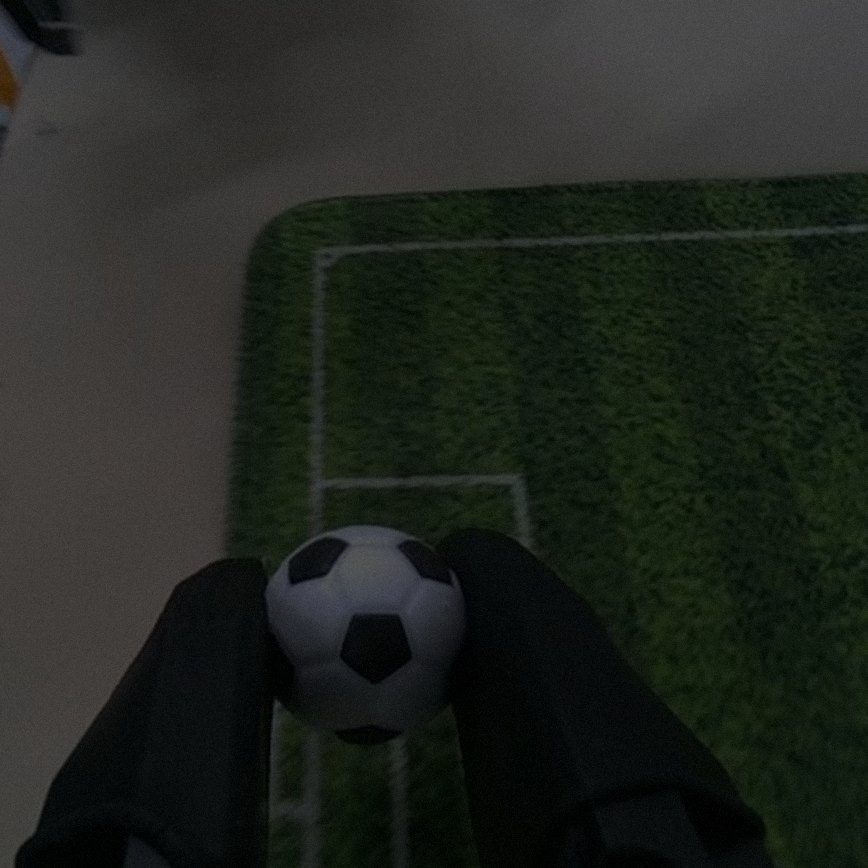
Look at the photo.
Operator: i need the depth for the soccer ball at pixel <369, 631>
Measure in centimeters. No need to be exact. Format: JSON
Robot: {"answer_cm": 8}
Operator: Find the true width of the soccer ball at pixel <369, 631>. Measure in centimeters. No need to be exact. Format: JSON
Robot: {"answer_cm": 2}
